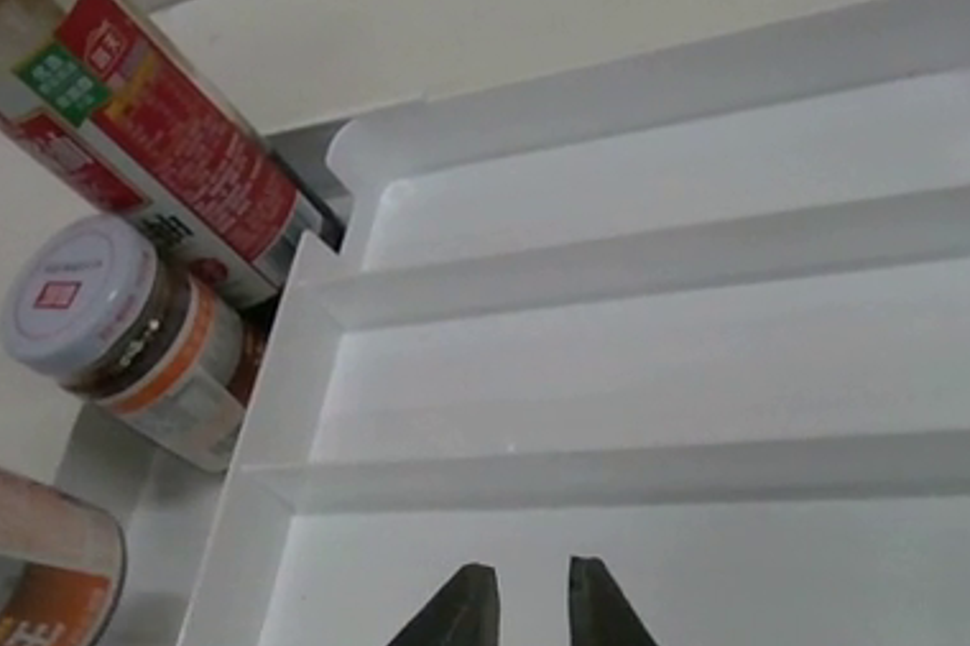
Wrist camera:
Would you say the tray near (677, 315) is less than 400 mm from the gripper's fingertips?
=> Yep
